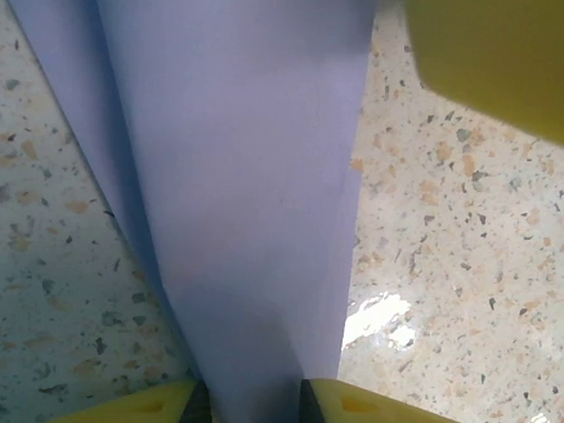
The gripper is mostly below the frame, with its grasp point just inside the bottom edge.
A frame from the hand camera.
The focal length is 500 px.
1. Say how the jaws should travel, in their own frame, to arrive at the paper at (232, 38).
Left: 0.4 cm, up: 6.1 cm and forward: 2.5 cm.
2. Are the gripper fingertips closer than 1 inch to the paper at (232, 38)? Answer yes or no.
No.
